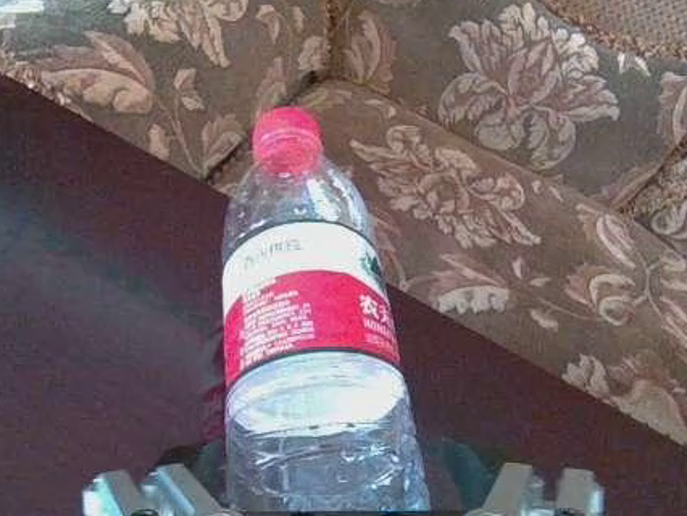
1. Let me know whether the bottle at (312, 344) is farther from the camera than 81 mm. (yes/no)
Yes.
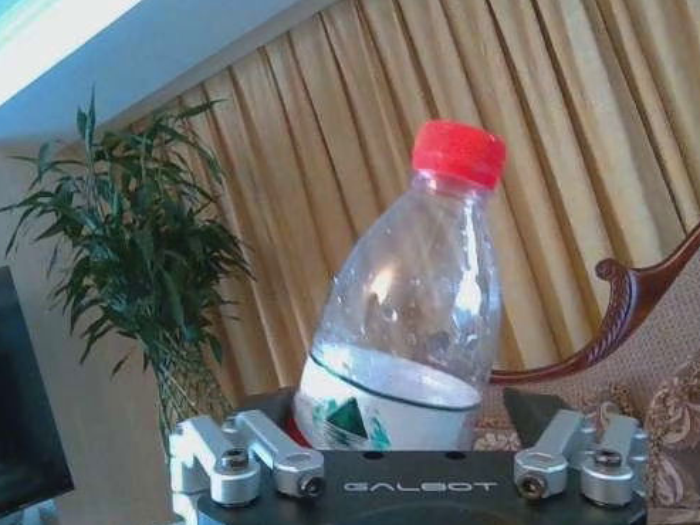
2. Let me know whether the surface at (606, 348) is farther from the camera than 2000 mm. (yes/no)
No.
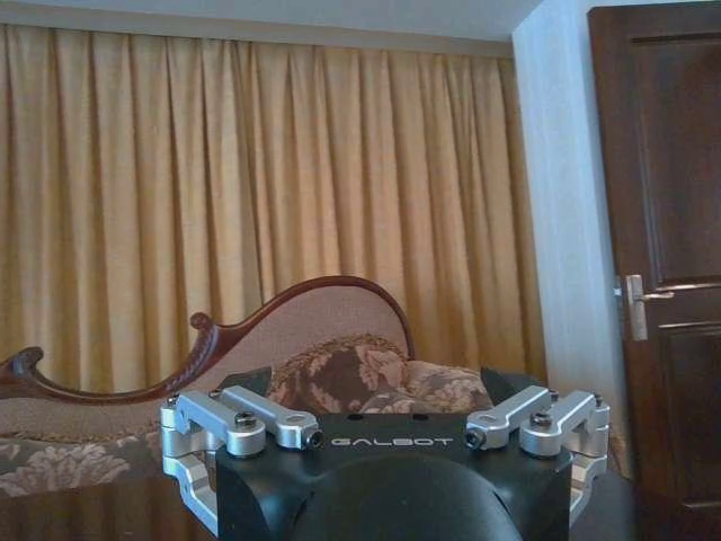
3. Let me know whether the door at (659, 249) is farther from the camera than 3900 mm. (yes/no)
No.
